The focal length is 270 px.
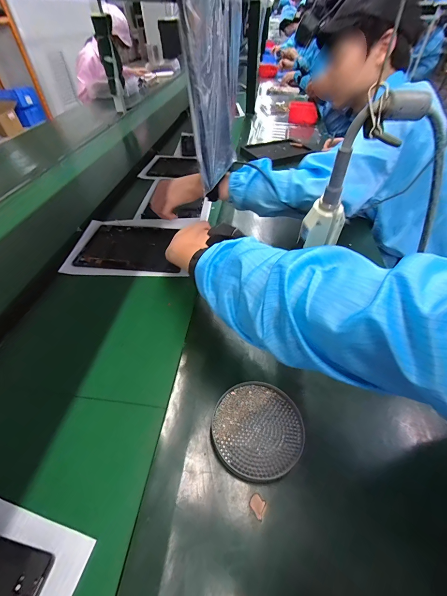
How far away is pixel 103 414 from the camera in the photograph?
375 mm

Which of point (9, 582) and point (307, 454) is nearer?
point (9, 582)

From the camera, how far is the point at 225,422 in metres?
0.35

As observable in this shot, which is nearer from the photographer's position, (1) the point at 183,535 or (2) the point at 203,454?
(1) the point at 183,535

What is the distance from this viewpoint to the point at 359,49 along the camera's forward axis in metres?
0.65

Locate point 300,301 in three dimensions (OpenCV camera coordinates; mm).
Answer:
(67, 3, 236)

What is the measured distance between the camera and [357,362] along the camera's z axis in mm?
210

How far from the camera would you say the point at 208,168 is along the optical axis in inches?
17.39

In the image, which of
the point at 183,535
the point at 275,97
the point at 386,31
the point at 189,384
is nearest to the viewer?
the point at 183,535

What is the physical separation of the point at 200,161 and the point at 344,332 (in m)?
0.36

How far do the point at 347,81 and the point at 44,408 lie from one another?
103.4 cm

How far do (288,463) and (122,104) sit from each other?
178.4 centimetres

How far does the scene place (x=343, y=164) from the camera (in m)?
0.24

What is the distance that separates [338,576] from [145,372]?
347mm

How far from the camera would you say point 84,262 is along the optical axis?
0.58 m

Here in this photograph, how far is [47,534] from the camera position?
277mm

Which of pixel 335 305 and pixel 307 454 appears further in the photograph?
pixel 307 454

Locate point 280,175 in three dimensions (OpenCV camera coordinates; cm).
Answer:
(11.5, -24.6, 54.0)

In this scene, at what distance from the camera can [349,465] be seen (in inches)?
15.49

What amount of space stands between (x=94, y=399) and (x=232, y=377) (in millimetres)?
201

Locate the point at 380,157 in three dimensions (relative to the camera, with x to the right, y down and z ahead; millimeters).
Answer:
(327, -292, 560)

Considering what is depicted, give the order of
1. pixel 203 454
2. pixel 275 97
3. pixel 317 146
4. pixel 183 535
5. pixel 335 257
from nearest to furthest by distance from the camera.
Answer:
pixel 335 257
pixel 183 535
pixel 203 454
pixel 317 146
pixel 275 97

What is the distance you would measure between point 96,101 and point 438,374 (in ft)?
8.02
